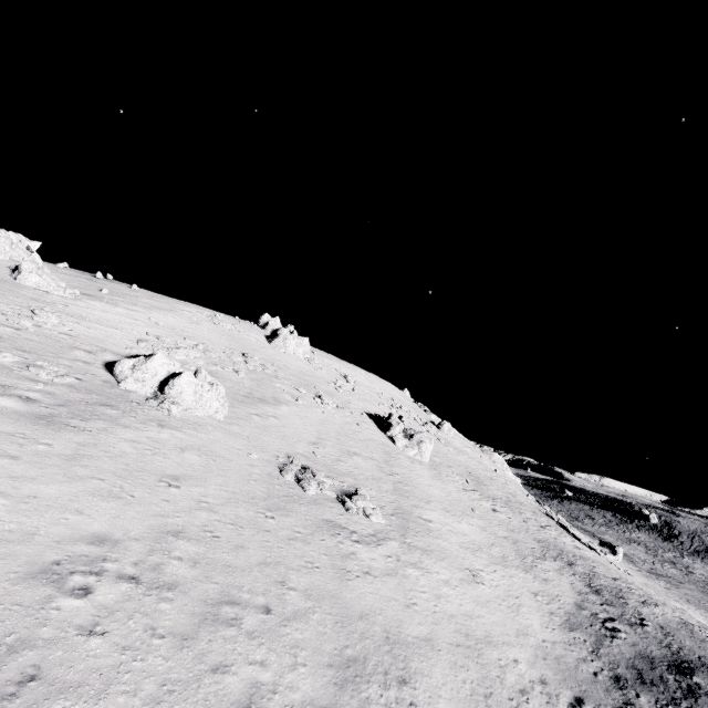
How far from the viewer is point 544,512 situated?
4441 cm

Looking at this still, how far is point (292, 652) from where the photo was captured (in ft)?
34.0

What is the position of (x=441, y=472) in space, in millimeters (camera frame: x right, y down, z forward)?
(9316, 12598, 37500)

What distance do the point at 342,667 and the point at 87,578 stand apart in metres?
7.72

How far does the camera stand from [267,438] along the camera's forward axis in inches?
951

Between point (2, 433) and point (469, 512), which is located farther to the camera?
point (469, 512)

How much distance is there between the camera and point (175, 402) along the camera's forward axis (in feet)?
70.1

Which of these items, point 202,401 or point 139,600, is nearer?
point 139,600

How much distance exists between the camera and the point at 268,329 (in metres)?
53.8

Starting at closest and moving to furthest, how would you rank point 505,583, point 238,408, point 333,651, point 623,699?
point 333,651
point 623,699
point 505,583
point 238,408

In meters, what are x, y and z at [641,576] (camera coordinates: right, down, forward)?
(37.43, 29.06, 46.16)

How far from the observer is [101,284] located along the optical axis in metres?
39.8

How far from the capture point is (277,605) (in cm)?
1168

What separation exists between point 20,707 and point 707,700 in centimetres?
2559

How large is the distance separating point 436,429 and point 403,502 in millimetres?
38252

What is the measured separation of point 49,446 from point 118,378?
8436 mm

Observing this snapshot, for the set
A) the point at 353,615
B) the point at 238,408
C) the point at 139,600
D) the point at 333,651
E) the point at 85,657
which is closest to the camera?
the point at 85,657

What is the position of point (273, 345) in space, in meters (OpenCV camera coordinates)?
(-11.00, -1.14, 48.53)

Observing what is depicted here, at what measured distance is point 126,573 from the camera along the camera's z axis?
1027 cm

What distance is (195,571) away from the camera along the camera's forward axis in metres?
11.4

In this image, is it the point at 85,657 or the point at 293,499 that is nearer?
the point at 85,657

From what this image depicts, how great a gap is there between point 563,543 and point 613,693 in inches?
765

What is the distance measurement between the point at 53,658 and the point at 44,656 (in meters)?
0.18
